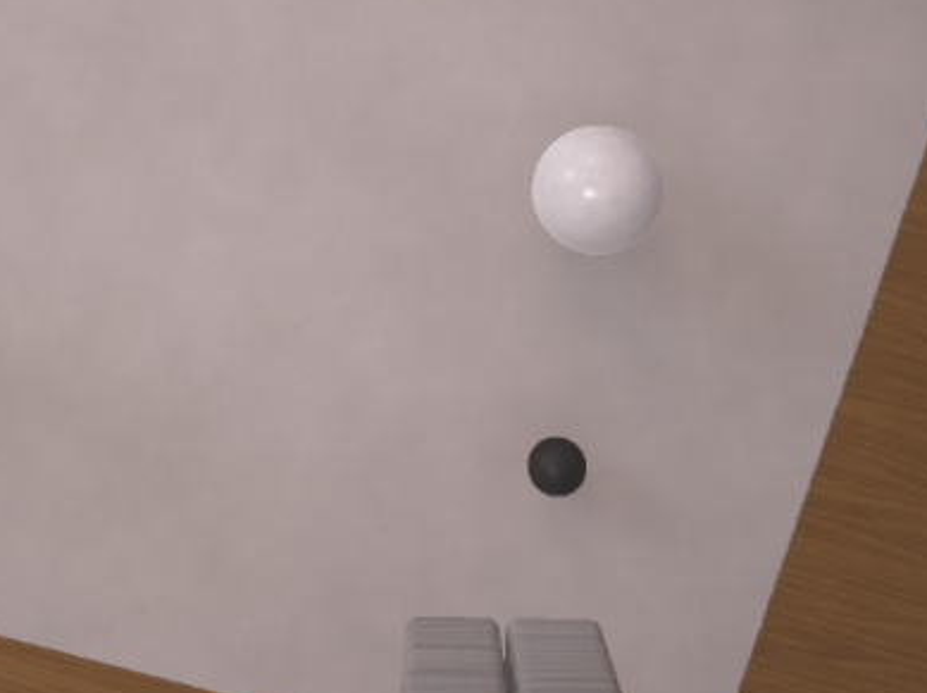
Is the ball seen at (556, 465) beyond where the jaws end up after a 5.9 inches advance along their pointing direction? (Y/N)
Y.

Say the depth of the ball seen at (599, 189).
Somewhere near 15.9 inches.

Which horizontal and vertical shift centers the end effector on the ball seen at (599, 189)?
Translate 2.3 inches right and 1.7 inches up.

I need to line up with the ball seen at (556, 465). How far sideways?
Estimate: 1.9 inches right.

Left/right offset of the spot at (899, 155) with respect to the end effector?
About 8.2 inches right.

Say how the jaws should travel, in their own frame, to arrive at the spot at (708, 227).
4.8 inches right, 0.8 inches up and 13.2 inches forward.

